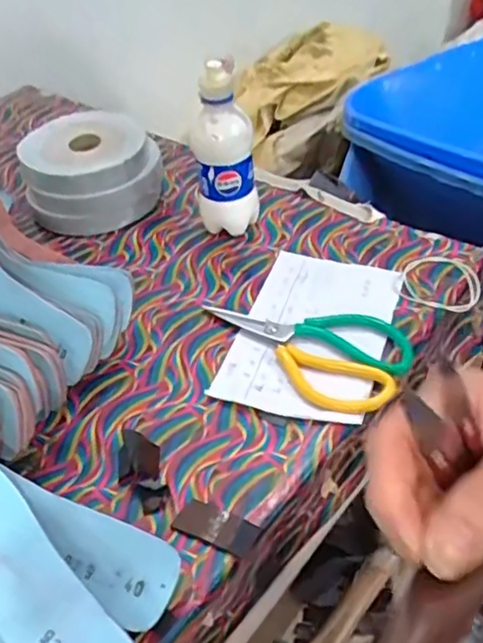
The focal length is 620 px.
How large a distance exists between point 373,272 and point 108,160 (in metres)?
0.298

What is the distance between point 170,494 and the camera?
447 millimetres

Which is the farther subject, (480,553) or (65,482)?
(65,482)

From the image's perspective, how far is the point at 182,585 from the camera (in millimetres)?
401

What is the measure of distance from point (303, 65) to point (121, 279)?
74.5 cm

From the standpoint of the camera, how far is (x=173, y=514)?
1.425 feet

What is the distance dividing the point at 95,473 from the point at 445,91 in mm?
863

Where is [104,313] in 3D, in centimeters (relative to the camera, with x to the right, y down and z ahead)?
(-11.5, -0.7, 51.9)

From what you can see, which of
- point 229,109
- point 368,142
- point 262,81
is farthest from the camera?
point 262,81

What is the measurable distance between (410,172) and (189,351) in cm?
41.0

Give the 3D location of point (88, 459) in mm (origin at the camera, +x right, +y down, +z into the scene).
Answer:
(-119, 107, 476)

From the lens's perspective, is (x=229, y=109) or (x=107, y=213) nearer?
(x=229, y=109)

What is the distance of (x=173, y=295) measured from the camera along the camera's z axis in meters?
0.606

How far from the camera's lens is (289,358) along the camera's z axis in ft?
1.726

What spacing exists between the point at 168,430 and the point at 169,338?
104 mm

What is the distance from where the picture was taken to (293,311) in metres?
0.582

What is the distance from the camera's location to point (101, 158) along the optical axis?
659mm

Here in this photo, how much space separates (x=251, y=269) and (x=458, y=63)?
58.1cm

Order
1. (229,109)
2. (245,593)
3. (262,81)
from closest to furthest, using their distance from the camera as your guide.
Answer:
(245,593) < (229,109) < (262,81)

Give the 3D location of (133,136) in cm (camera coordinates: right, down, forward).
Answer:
(-11.7, -19.9, 67.5)

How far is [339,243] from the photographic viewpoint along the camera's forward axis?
0.651m

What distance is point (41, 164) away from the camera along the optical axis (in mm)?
647

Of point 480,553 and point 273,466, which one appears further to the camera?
point 273,466
